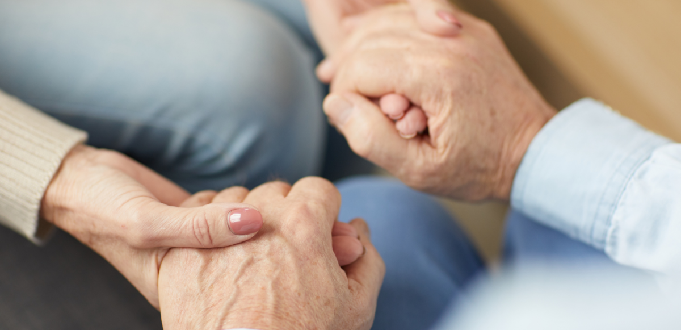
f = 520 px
What's the z-distance of the shirt cuff at column 581, row 170 from the camera, in millimeters? -> About 287 mm.
Could you tell me how far apart the spot at pixel column 569, row 246 and the shirt cuff at column 581, row 170 really are, in millimeters? -> About 52 mm.
Let me know the depth of the spot at pixel column 28, row 133. Answer in millimeters. -> About 268 mm.
What's the distance from my viewpoint to the spot at pixel column 241, row 21, in millimeters? -> About 374 mm.
How far from the camera would you say the spot at pixel column 569, row 246 is, in millimeters? -> About 312 mm.
need distance the spot at pixel column 28, row 133 to the spot at pixel column 241, row 21
Answer in millimeters. -> About 163 mm.
